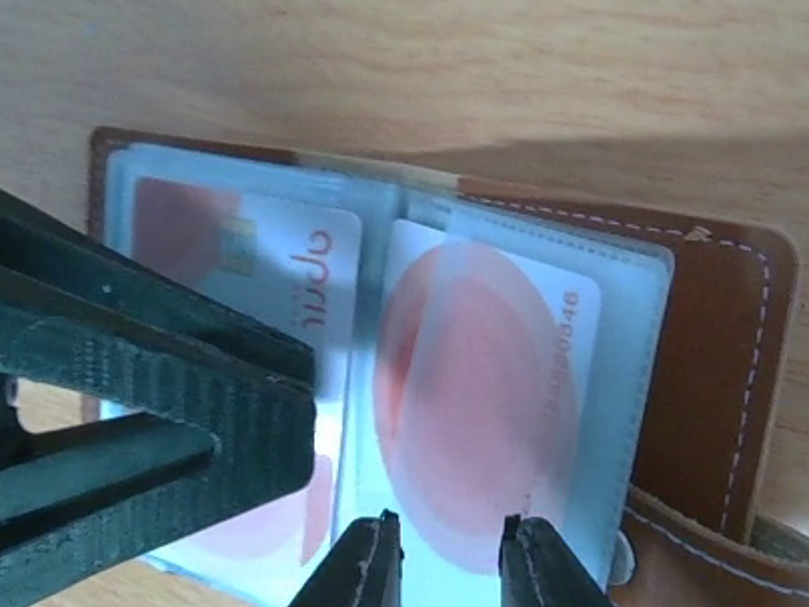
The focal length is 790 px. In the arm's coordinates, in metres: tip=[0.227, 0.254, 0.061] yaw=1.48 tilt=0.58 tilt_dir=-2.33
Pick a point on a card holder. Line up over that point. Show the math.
Card holder: at (723, 597)
Spot straight below the gripper: (527, 491)
Gap right in the image ~ 0.029 m
Gap up in the image ~ -0.005 m
Image right, in the arm's axes = (cos(yaw), sin(yaw)) = (cos(1.48), sin(1.48)) = (0.091, 0.996)
Image up, in the arm's axes = (-sin(yaw), cos(yaw)) = (-0.996, 0.091)
Move = gap right * image right + gap up * image up = 0.029 * (0.091, 0.996) + (-0.005) * (-0.996, 0.091) = (0.008, 0.028) m
Goal = tip + move = (0.227, 0.254) + (0.008, 0.028) = (0.235, 0.282) m
Length of the move = sqrt(0.008**2 + 0.028**2) = 0.029 m
Lined up to begin with (within 0.02 m)? 0.029 >= 0.02, so no
